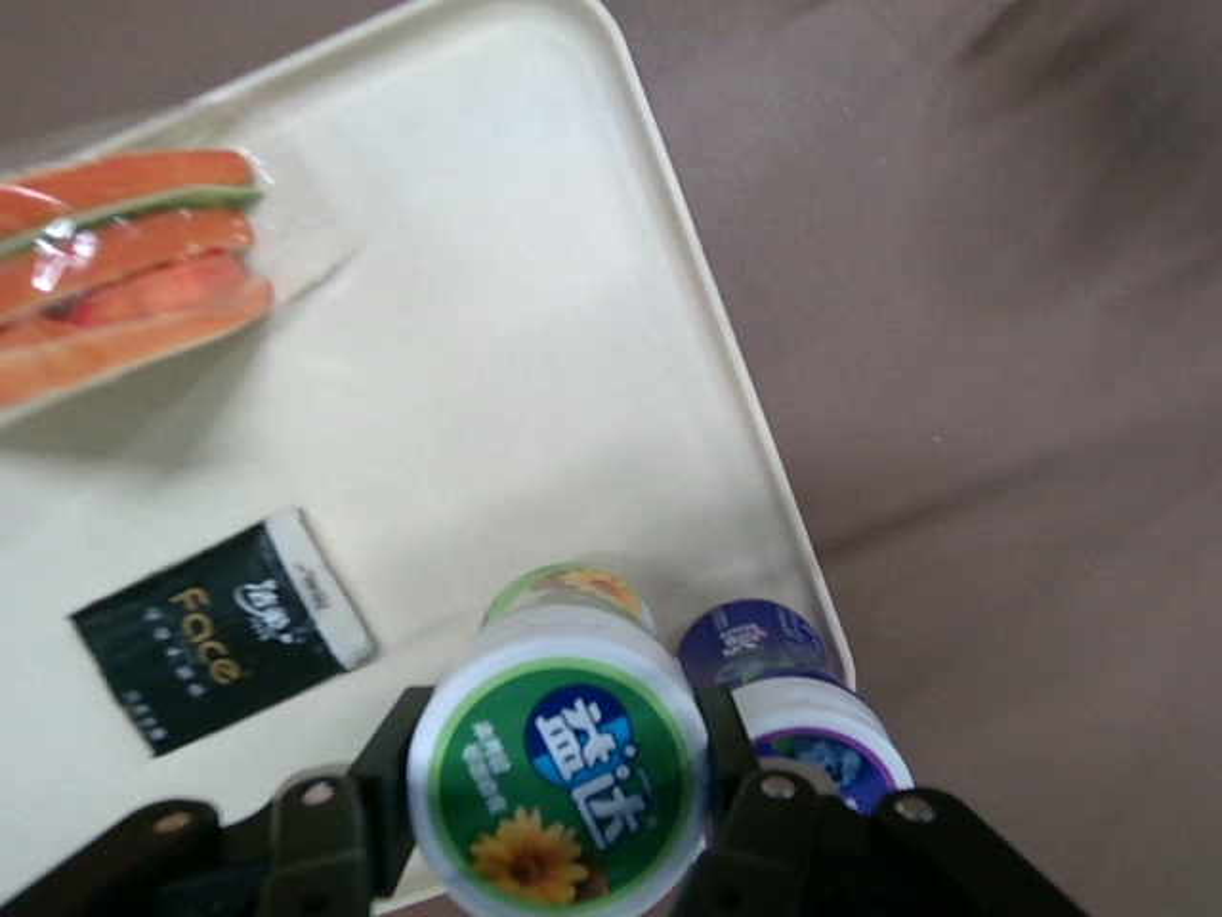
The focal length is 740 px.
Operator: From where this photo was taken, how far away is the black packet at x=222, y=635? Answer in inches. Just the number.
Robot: 8.8
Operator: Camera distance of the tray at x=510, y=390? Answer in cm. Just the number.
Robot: 24.0
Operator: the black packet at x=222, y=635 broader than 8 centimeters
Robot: No.
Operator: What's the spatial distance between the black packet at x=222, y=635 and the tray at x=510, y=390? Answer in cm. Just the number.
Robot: 11.6
